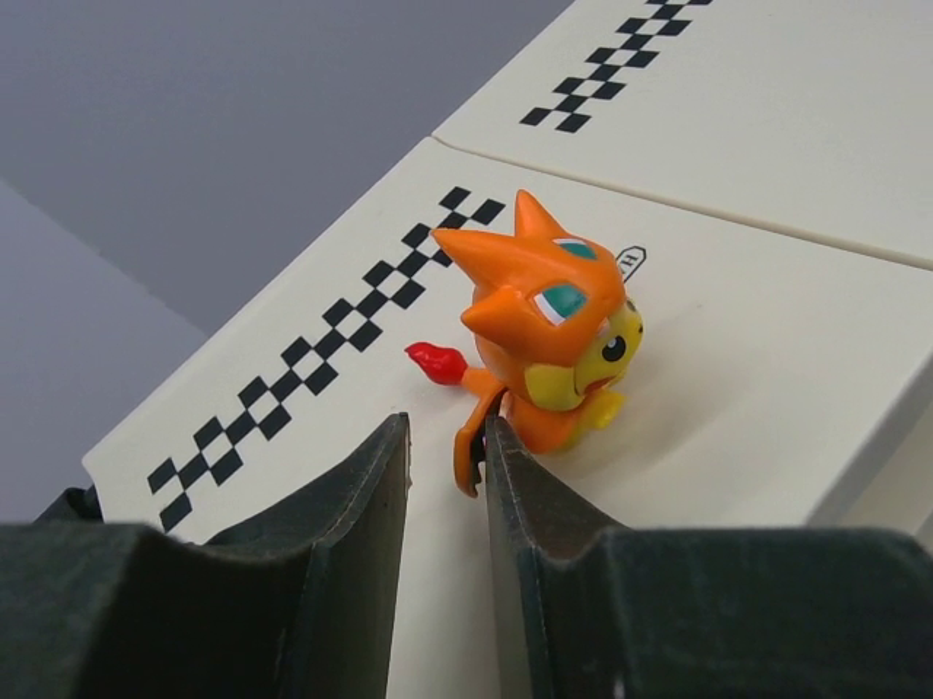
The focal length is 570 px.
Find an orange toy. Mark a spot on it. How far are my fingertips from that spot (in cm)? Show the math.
Where the fingertips would meet: pixel (445, 428), depth ≈ 14.9 cm
Orange toy: pixel (551, 316), depth ≈ 12.2 cm
Ahead = object depth - fingertip depth = 12.2 - 14.9 = -2.7 cm
Right of the fingertips ≈ 2.4 cm
Down from the fingertips ≈ -2.7 cm
Total distance = √(ahead² + right² + down²) = √((-2.7)² + 2.4² + (-2.7)²) = 4.5 cm
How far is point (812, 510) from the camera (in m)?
0.121
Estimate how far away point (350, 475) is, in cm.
10.1
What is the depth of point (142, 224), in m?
0.514
